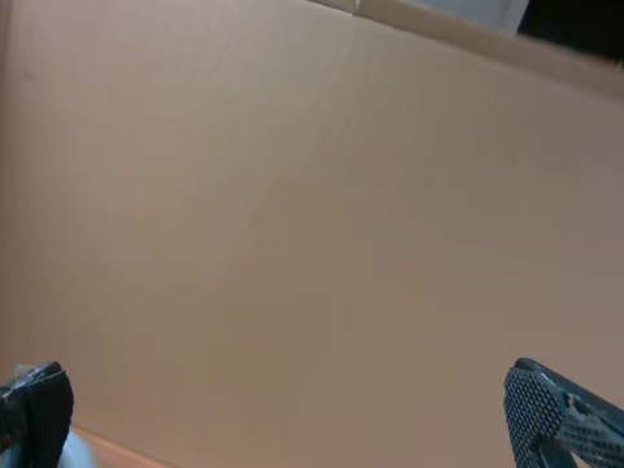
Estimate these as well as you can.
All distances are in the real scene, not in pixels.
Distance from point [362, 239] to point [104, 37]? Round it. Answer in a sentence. The distance is about 45 cm.
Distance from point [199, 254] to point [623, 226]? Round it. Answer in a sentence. The distance is about 56 cm.
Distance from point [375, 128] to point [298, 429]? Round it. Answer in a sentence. The distance is about 47 cm.
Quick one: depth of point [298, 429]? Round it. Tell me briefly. 66 cm from the camera.
